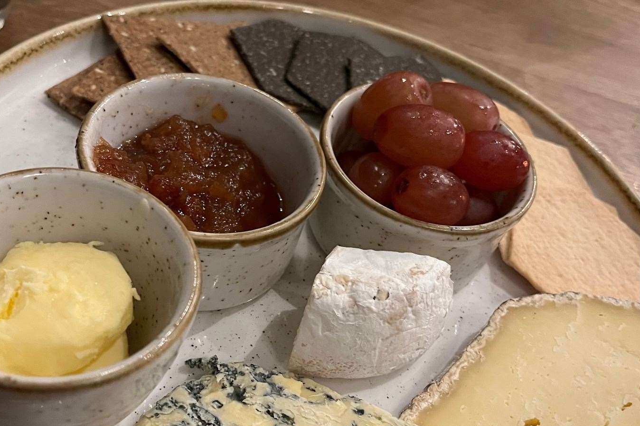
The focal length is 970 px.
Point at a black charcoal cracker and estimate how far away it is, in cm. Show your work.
Position in the image: (324, 65)
Edges: (295, 87), (361, 39)
Apparent span = sqrt((361 - 295)**2 + (87 - 39)**2) = 82 px
Real span ~ 2.7 cm
Distance = focal length * real span / apparent span = 970 * 2.7 / 82 = 31.9 cm
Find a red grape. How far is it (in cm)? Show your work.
Position in the image: (419, 135)
Edges: (374, 128), (463, 143)
Apparent span = sqrt((463 - 374)**2 + (143 - 128)**2) = 90 px
Real span ~ 2.5 cm
Distance = focal length * real span / apparent span = 970 * 2.5 / 90 = 26.9 cm
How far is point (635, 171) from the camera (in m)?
0.364
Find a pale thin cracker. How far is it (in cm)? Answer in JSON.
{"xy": [576, 246], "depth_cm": 30.9}
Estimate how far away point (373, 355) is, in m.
0.253
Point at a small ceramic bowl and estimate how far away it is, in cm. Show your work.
Position in the image: (261, 134)
Edges: (149, 78), (291, 254)
Apparent span = sqrt((291 - 149)**2 + (254 - 78)**2) = 226 px
Real span ~ 6.2 cm
Distance = focal length * real span / apparent span = 970 * 6.2 / 226 = 26.6 cm
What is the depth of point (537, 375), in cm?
26.7
